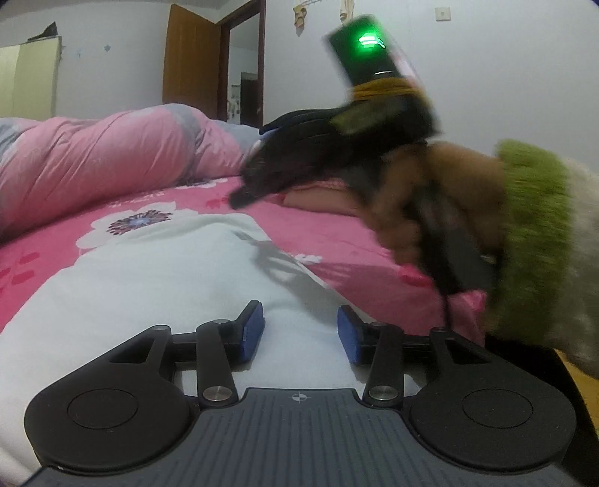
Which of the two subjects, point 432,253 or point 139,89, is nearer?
point 432,253

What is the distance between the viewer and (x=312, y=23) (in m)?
1.440

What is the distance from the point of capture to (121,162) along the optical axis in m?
0.561

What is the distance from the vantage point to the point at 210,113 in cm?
238.5

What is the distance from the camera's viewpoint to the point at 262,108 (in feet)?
6.559

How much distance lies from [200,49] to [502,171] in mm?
2781

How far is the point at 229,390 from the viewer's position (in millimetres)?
62

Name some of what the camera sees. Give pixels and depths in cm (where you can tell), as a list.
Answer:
- pink flowered bed sheet [337,240]: 35.0 cm
- green fuzzy sleeve [532,232]
- white garment [157,285]

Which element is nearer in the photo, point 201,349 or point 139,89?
point 201,349

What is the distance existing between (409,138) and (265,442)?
15.0 centimetres

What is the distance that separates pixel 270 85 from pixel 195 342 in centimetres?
219.8

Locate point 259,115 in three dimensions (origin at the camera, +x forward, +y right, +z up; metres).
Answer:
(2.050, -0.337, 1.051)

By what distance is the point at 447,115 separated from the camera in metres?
1.101

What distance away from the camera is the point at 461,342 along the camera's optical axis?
3.12 inches

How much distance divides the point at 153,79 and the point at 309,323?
270.5cm

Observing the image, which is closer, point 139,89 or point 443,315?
point 443,315

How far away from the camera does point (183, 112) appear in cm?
77.1

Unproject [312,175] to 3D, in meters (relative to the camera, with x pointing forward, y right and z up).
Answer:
(0.169, 0.007, 0.044)
